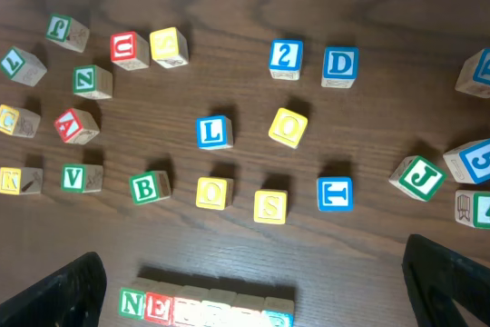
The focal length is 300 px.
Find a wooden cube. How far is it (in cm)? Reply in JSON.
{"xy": [23, 67], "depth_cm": 34.5}
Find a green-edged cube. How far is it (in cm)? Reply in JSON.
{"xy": [417, 177], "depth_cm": 25.7}
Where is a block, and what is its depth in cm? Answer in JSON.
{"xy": [488, 74], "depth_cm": 24.8}
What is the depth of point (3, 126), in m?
0.348
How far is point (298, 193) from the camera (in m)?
0.306
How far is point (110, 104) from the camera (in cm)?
35.2
